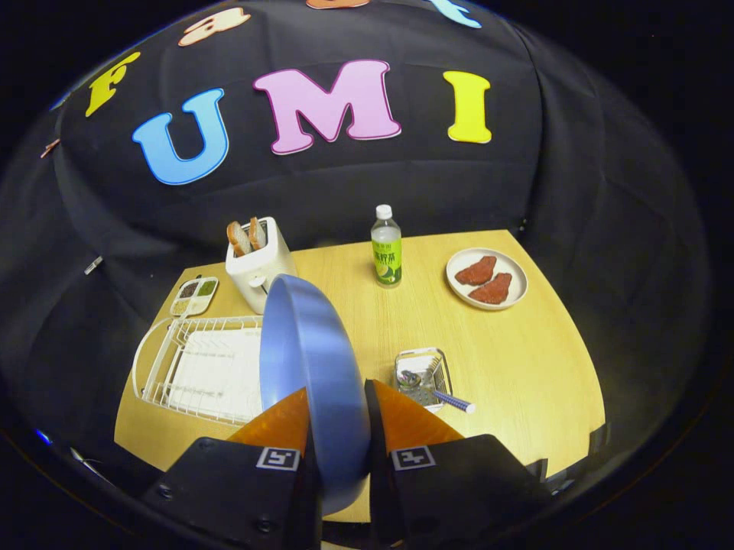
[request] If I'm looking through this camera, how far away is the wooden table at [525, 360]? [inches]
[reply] The depth is 14.8 in.
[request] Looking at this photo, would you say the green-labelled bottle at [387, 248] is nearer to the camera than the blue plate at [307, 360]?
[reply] Nope.
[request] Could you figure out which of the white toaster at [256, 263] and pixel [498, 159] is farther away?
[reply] Pixel [498, 159] sits farther back.
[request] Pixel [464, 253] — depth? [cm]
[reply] That's 59.5 cm.
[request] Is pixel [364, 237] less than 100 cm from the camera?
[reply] Yep.
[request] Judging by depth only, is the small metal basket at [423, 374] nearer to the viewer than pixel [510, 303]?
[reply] Yep.
